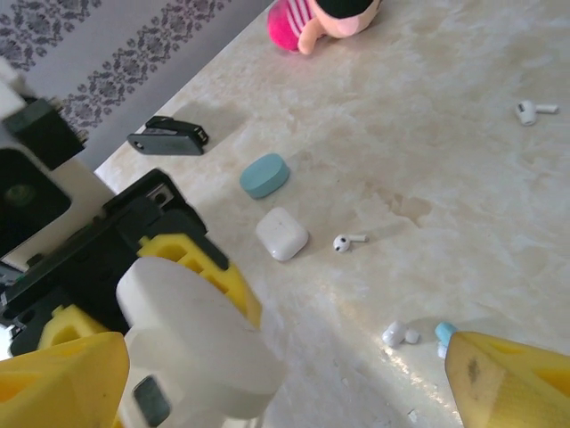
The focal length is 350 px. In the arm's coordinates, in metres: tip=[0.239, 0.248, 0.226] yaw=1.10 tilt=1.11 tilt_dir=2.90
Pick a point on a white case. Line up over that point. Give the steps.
White case: pixel (283, 234)
Where the gripper would land: (412, 418)
Offset right in the picture ≈ -0.090 m
Offset up in the picture ≈ 0.168 m
Picture right, in the arm's axes = (cos(yaw), sin(yaw)) = (cos(1.10), sin(1.10)) = (0.454, 0.891)
Picture up, in the arm's axes = (-sin(yaw), cos(yaw)) = (-0.891, 0.454)
Move = offset right × picture right + offset up × picture up = -0.090 × (0.454, 0.891) + 0.168 × (-0.891, 0.454) = (-0.191, -0.004) m
New position = tip + move = (0.239, 0.248) + (-0.191, -0.004) = (0.048, 0.244) m
Distance to move = √((-0.191)² + (-0.004)²) = 0.191 m
Lined up already (within 0.02 m)? 0.191 ≥ 0.02, so no
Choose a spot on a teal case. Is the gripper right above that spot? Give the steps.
Teal case: pixel (264, 176)
Where the gripper would land: (412, 418)
Offset right in the picture ≈ -0.111 m
Offset up in the picture ≈ 0.252 m
Picture right, in the arm's axes = (cos(yaw), sin(yaw)) = (cos(1.10), sin(1.10)) = (0.454, 0.891)
Picture up, in the arm's axes = (-sin(yaw), cos(yaw)) = (-0.891, 0.454)
Move = offset right × picture right + offset up × picture up = -0.111 × (0.454, 0.891) + 0.252 × (-0.891, 0.454) = (-0.275, 0.016) m
New position = tip + move = (0.239, 0.248) + (-0.275, 0.016) = (-0.036, 0.264) m
Distance to move = √((-0.275)² + 0.016²) = 0.275 m
Lined up (within 0.02 m)? 0.275 ≥ 0.02, so no
